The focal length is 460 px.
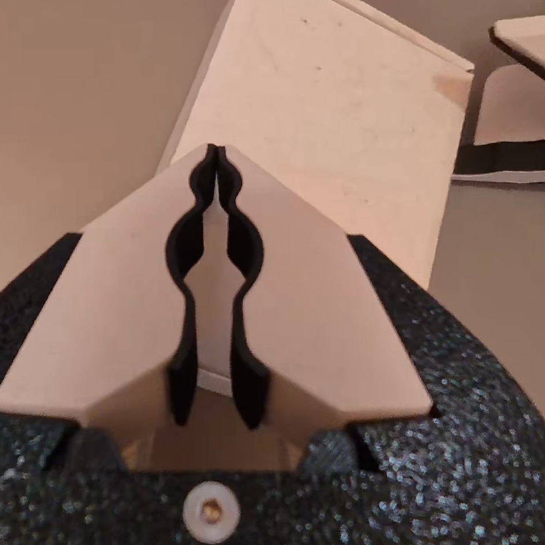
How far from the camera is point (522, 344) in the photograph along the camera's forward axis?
10.63 inches

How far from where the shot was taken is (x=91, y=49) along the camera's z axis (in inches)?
7.12

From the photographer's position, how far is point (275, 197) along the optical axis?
0.354 feet

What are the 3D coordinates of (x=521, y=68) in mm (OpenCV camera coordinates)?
(123, -106, 234)

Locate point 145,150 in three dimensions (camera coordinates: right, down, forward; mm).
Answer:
(-57, -56, 191)

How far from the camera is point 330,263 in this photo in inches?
3.65

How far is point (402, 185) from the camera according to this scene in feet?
0.577

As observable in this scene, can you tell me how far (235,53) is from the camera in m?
0.152

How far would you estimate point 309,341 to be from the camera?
7.8 cm

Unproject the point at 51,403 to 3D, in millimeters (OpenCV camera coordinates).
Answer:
(-32, 18, 65)

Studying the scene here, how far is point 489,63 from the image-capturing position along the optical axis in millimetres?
275

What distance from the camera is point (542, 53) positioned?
0.142 m
